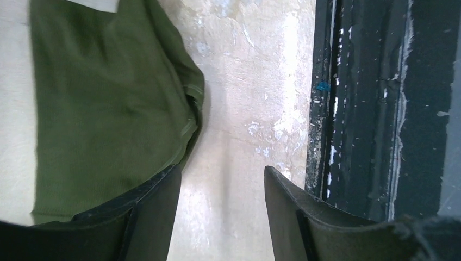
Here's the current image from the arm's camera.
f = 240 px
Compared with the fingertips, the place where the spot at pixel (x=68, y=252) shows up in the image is lower.
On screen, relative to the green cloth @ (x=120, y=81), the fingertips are lower.
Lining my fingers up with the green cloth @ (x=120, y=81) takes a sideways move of 8.9 centimeters to the left.
